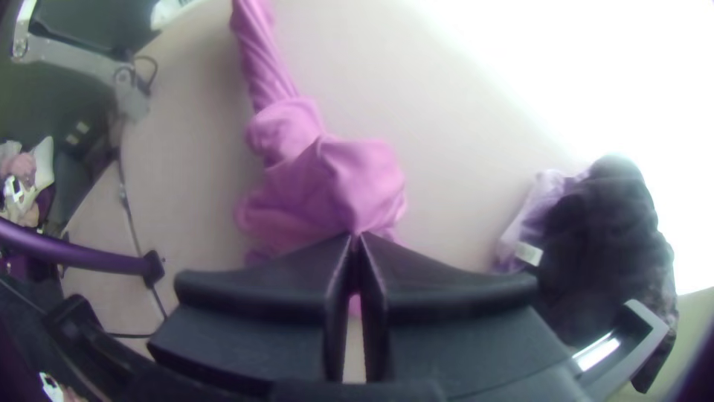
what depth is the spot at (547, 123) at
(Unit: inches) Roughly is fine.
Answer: I'd estimate 14 inches.
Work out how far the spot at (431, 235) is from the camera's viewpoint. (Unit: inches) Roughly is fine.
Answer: The spot at (431, 235) sits about 12 inches away.
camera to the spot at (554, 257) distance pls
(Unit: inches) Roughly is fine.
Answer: Close to 7 inches.
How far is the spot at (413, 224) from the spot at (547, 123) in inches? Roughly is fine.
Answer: 12 inches or so.
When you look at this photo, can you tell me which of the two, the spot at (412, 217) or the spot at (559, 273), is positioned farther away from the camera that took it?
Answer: Looks like the spot at (412, 217).
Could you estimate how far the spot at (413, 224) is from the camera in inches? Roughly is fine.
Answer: 12 inches, roughly.
